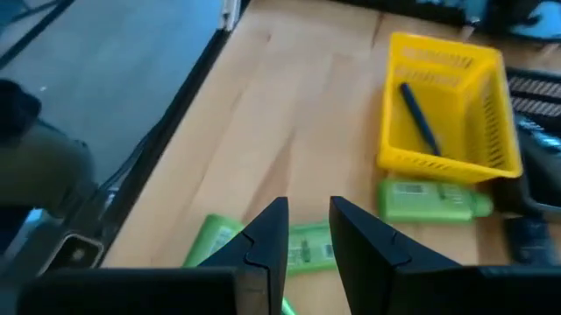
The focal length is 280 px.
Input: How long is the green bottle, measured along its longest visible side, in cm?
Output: 10.0
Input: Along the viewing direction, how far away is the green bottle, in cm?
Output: 24.9
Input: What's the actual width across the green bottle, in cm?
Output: 3.6
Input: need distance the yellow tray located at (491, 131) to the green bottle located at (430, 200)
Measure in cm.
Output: 9.4
